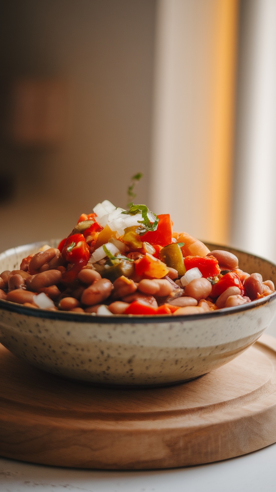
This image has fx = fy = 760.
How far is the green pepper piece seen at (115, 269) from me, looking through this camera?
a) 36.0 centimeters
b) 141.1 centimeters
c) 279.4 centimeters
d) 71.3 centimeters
a
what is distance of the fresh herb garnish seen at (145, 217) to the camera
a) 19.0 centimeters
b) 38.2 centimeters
b
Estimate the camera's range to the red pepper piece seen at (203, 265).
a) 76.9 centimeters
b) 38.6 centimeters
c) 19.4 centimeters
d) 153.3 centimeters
b
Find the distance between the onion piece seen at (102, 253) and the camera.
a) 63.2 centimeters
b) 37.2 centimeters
b
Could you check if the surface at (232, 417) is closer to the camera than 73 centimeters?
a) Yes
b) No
a
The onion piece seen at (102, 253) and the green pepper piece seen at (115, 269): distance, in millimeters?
16 millimeters
